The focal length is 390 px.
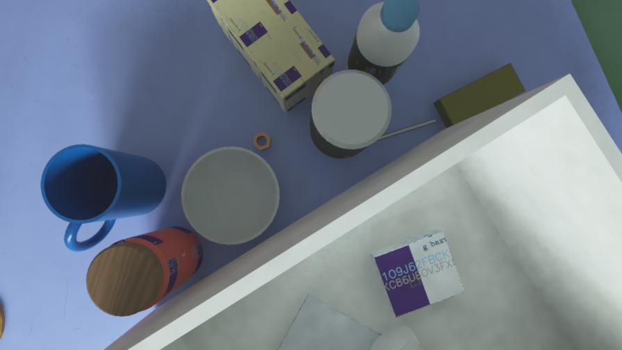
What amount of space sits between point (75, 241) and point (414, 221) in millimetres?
355

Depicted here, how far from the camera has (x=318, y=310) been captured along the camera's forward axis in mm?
440

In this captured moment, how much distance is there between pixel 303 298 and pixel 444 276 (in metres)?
0.161

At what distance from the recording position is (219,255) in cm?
45.2

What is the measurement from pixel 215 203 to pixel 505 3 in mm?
426

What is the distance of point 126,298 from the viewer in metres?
0.313

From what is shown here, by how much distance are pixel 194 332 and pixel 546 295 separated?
1.321 feet

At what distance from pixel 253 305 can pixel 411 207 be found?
0.709 ft

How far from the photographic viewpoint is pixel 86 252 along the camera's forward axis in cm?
44.9

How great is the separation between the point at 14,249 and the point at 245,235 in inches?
10.73

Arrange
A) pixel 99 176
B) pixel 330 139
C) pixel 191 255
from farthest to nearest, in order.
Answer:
pixel 99 176
pixel 191 255
pixel 330 139

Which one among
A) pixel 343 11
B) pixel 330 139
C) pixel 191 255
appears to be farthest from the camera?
pixel 343 11

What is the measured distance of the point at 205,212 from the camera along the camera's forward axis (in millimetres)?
440

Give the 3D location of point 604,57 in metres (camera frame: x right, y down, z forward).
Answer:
(0.465, -0.185, 0.613)

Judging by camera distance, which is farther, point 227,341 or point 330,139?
point 227,341

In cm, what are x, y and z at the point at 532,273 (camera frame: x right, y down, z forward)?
(25.1, 11.1, 43.8)

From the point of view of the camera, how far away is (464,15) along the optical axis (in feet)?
1.545

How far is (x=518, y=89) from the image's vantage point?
1.463ft

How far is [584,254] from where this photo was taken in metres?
0.324

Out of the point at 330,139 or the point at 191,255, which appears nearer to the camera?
the point at 330,139

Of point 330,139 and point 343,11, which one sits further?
point 343,11

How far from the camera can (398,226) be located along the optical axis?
45.5 cm

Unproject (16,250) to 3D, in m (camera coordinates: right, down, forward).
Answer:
(-0.341, 0.087, 0.447)
